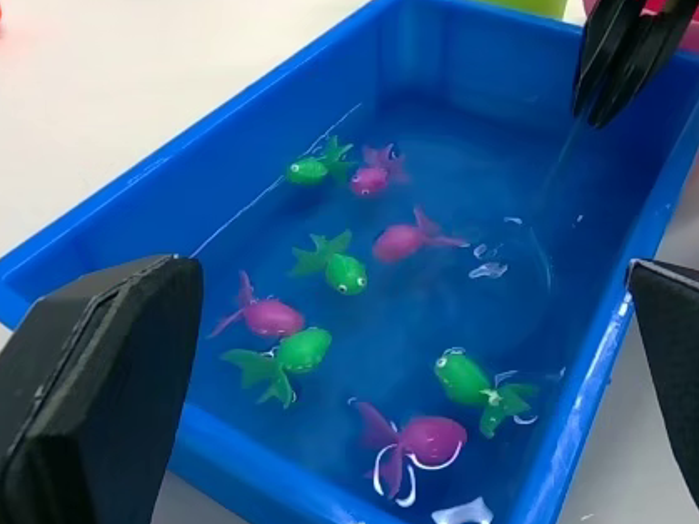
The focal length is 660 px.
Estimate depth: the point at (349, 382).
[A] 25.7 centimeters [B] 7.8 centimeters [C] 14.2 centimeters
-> [A] 25.7 centimeters
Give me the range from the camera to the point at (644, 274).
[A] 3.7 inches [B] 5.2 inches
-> [A] 3.7 inches
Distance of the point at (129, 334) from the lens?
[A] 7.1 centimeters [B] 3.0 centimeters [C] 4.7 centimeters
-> [A] 7.1 centimeters
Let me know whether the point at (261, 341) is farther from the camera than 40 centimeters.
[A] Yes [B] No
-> [B] No
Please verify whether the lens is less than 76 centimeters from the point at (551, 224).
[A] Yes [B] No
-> [A] Yes
